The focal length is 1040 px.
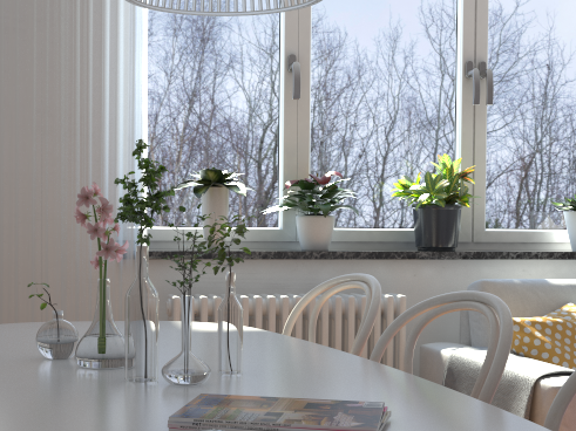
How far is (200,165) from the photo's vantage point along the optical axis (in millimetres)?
4121

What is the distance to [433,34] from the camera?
4394 mm

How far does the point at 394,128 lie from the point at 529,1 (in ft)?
2.64

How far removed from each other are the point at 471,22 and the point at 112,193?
5.59ft

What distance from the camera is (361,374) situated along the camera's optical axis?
1911 millimetres

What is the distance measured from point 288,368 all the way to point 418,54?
8.68 ft

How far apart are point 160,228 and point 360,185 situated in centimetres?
85

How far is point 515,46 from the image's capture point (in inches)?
177

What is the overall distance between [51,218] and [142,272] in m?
1.95

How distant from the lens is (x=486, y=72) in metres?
4.34

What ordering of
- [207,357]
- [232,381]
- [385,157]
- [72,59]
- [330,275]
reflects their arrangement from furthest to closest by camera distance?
[385,157] → [330,275] → [72,59] → [207,357] → [232,381]

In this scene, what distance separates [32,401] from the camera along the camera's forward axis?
155 centimetres

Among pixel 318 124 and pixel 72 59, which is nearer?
pixel 72 59

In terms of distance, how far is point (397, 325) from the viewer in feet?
6.97

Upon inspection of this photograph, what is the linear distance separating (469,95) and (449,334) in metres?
1.00

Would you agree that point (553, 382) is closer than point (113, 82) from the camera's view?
Yes

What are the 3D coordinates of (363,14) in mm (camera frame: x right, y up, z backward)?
(301, 818, -4311)

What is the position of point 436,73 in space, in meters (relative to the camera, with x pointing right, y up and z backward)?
(0.61, 0.59, -4.40)

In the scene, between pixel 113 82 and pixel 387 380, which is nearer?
pixel 387 380

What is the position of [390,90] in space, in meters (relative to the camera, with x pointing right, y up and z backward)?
(0.41, 0.51, -4.34)

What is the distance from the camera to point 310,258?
155 inches

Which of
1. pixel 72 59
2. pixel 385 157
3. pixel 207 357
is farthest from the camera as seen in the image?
pixel 385 157

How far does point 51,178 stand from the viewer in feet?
11.9
